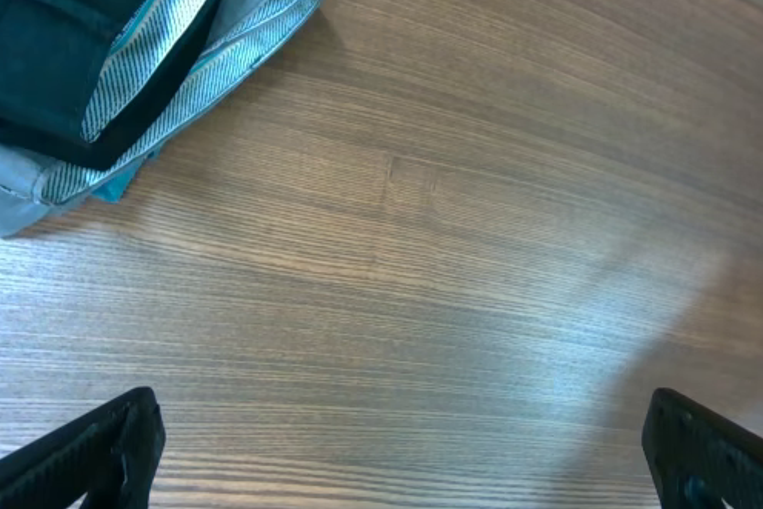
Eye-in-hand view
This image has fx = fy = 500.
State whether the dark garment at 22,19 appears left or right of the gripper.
I'd say left.
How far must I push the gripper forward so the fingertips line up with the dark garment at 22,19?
Looks like 0.14 m.
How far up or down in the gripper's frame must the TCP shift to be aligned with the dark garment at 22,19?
You'd move 0.06 m up.
